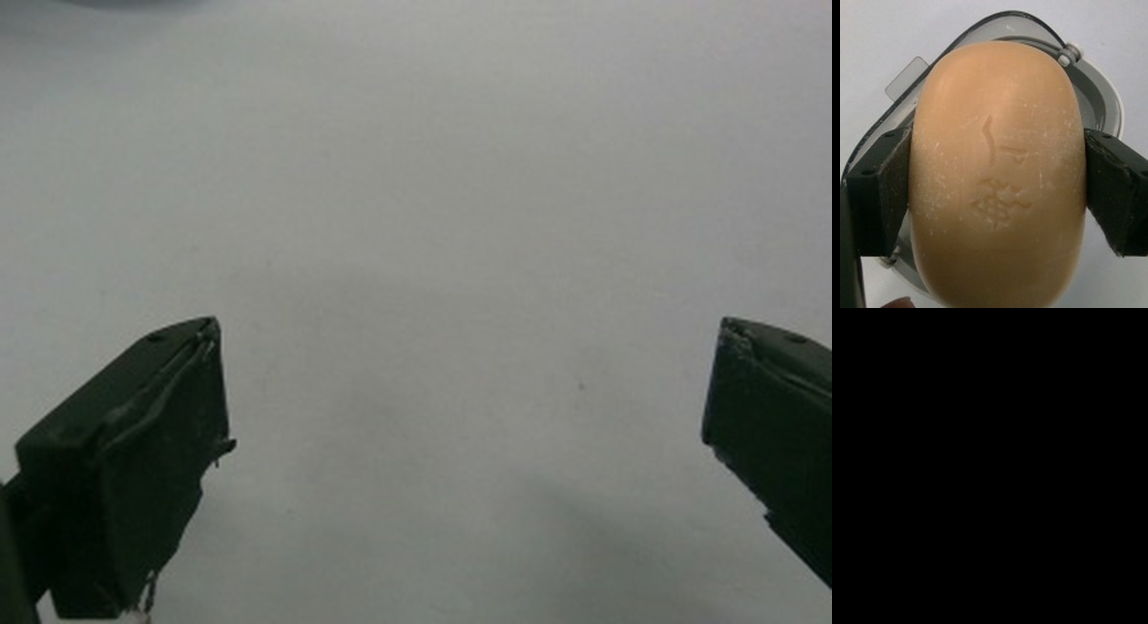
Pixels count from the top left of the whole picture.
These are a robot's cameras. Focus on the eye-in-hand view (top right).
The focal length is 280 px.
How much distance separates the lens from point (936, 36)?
0.177 meters

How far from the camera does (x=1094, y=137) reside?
97 mm

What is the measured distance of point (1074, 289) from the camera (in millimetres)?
167

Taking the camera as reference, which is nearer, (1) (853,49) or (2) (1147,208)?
(2) (1147,208)

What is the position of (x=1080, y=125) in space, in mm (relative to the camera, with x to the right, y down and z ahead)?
(29, -10, 95)

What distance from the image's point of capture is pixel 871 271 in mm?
162

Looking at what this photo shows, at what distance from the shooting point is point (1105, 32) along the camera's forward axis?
0.181 m

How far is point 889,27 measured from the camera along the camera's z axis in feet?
0.579

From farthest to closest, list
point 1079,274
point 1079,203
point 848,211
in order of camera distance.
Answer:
1. point 1079,274
2. point 1079,203
3. point 848,211

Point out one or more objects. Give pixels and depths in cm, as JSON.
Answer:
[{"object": "soap", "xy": [997, 173], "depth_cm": 7.8}, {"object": "dish", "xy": [1102, 101], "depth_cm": 12.2}]

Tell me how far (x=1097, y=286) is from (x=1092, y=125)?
0.100 metres

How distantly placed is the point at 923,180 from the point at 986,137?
0.022 meters

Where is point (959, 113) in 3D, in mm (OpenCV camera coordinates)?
(-10, -12, 82)

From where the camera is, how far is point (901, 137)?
88 millimetres

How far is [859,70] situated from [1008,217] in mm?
149

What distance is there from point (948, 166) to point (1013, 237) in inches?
1.05

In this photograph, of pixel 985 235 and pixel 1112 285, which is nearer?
pixel 985 235

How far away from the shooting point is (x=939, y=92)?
0.277 ft
